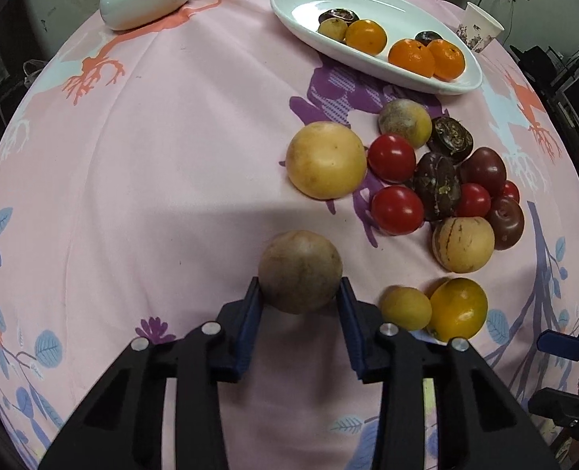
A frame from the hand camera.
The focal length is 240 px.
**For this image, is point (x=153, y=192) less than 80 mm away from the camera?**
No.

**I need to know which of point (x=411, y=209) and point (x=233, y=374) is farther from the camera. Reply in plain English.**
I think point (x=411, y=209).

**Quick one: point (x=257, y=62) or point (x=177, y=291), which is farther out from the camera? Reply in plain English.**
Point (x=257, y=62) is the farther one.

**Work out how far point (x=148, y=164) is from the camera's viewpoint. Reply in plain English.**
Looks like 136 mm.

